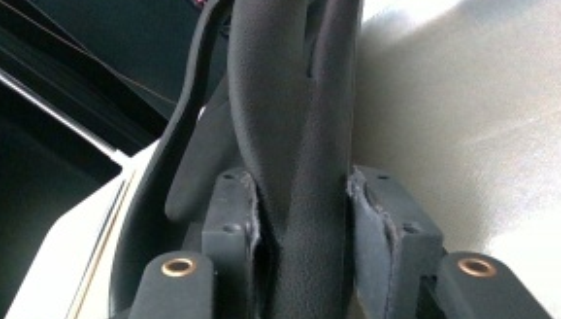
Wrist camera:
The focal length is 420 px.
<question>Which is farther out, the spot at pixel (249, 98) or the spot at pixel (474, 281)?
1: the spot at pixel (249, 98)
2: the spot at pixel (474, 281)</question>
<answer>1</answer>
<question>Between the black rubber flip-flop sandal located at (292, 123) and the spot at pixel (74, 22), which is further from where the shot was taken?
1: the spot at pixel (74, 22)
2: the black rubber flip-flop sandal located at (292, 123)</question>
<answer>1</answer>
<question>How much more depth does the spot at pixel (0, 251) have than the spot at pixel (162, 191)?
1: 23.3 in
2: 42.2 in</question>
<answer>2</answer>
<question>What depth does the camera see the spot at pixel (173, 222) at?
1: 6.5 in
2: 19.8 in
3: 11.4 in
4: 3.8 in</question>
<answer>1</answer>
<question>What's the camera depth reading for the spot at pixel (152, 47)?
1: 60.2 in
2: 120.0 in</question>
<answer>1</answer>
